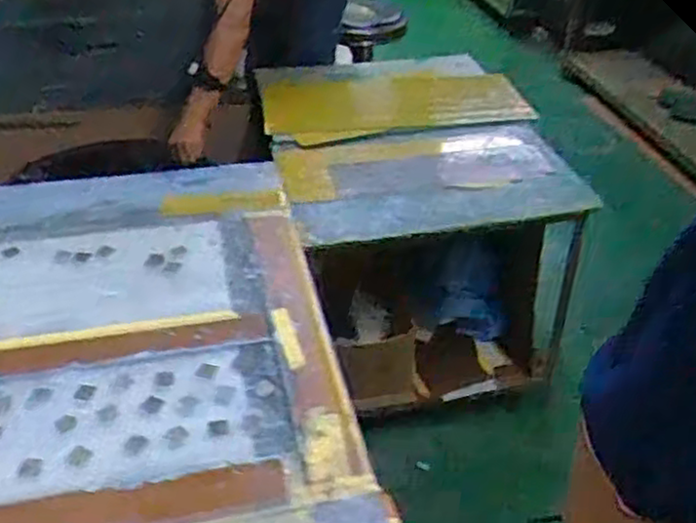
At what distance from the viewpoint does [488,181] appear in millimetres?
1730

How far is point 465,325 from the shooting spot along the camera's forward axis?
1944mm

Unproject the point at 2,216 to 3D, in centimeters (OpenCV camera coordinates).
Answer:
(-53.4, -7.0, 114.8)

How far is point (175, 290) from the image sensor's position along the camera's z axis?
106.2cm

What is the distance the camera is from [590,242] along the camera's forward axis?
1.74 m

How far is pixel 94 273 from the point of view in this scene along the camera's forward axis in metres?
1.05

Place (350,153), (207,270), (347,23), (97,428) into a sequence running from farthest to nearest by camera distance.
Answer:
(347,23) → (350,153) → (207,270) → (97,428)

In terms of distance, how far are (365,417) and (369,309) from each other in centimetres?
27.0

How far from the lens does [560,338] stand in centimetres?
190.4

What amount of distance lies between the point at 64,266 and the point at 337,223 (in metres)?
0.65

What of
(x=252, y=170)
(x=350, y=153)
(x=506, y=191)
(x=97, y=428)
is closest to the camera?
(x=97, y=428)

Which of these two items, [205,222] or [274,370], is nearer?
[274,370]

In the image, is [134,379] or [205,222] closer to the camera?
[134,379]

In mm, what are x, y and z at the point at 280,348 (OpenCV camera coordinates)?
(-85, 110, 935)

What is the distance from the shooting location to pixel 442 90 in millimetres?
2228

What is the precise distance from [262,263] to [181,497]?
40.9 cm

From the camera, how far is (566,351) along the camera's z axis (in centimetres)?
190.0

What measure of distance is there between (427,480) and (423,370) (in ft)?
0.91

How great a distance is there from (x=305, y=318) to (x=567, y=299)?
3.427 feet

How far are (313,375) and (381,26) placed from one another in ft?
6.48

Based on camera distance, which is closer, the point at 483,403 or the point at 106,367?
the point at 106,367

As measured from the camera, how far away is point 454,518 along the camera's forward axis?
176.5cm

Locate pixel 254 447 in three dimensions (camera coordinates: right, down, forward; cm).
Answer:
(-10.0, 19.9, 79.8)
